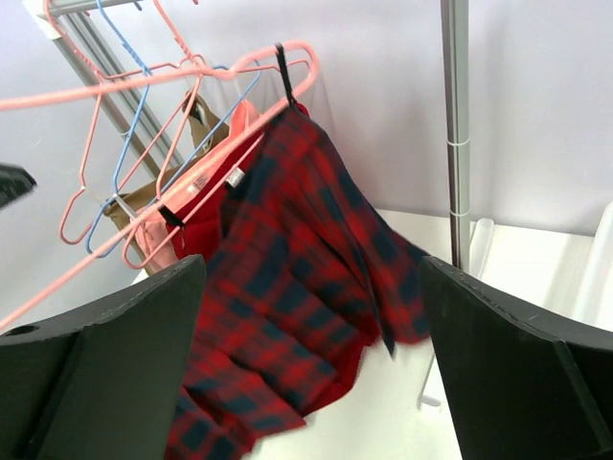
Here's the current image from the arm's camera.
What's the z-distance of point (215, 395) from the camera?
=> 53.4 cm
Quick one: depth of point (569, 258)?
=> 63.2 cm
How far away does point (216, 349) sit from the point where this was shot?
=> 51.7 cm
i need the depth for point (60, 413)
=> 6.7 cm
Now determine: point (127, 375) or point (46, 392), which is farther from the camera?
=> point (127, 375)
Checking: how far is point (392, 29) from my camera right now?
=> 52.6 cm
